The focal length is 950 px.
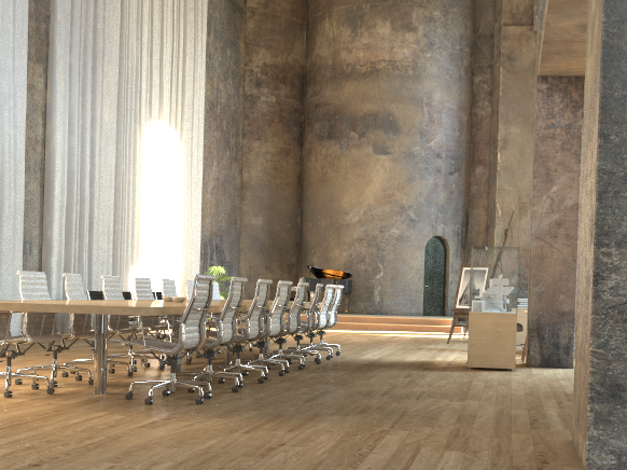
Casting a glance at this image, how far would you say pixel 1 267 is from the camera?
47.6 feet

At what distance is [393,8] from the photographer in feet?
88.1

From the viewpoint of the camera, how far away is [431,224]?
26713 mm

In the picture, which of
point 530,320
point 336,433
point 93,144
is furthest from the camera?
point 93,144

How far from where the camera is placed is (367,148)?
26.7 m

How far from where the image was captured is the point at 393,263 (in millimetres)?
26408

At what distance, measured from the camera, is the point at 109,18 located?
60.0 feet

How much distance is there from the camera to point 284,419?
662 centimetres

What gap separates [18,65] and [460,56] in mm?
15449

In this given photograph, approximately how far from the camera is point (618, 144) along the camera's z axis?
495 centimetres

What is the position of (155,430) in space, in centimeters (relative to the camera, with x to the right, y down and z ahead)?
(-100, 124, 596)

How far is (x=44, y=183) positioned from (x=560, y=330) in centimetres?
887

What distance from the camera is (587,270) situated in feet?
17.3

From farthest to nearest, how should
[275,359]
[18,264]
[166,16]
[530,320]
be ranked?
[166,16] → [18,264] → [530,320] → [275,359]

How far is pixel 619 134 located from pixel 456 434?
2.25 meters

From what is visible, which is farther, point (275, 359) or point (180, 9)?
point (180, 9)

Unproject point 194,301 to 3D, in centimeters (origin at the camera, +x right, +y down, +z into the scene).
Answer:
(-92, 52, 740)

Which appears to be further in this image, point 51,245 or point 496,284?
point 496,284

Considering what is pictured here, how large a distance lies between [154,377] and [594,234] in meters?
5.69

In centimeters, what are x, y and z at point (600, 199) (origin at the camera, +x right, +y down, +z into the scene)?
(151, -18, 495)

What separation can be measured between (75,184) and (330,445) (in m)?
12.1

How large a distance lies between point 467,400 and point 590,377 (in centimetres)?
334

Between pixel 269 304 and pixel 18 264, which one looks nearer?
pixel 269 304
